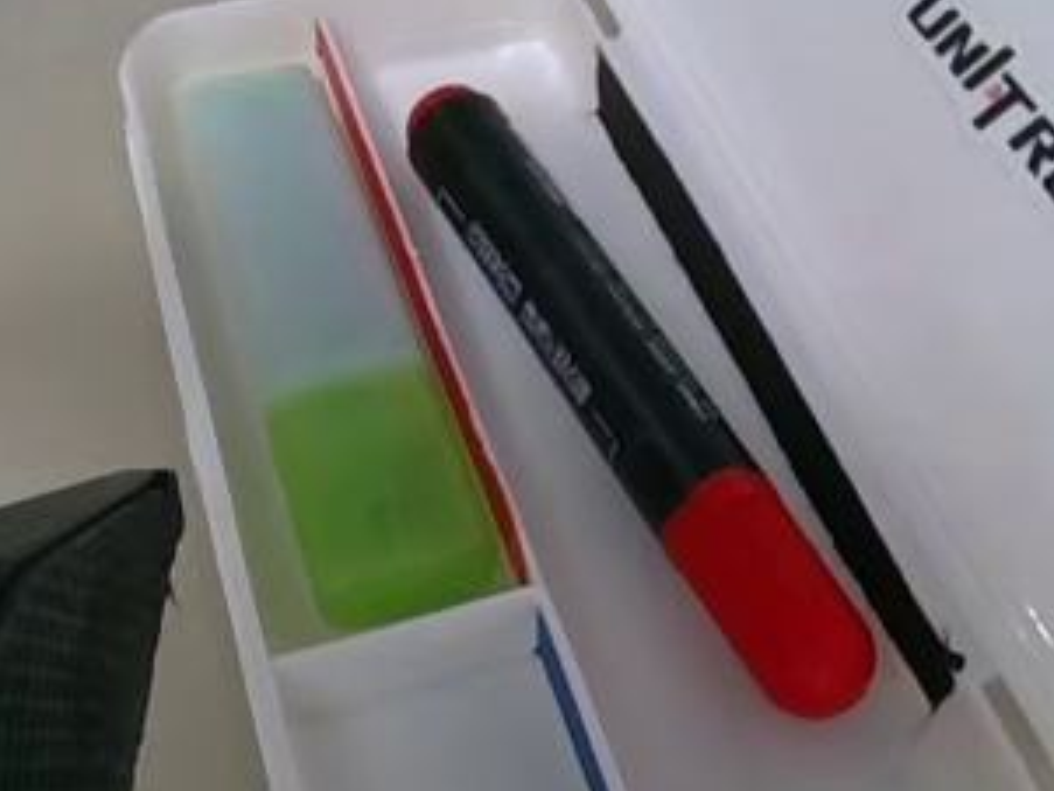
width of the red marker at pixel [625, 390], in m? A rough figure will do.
0.02 m
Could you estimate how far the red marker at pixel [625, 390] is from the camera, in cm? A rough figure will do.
21 cm
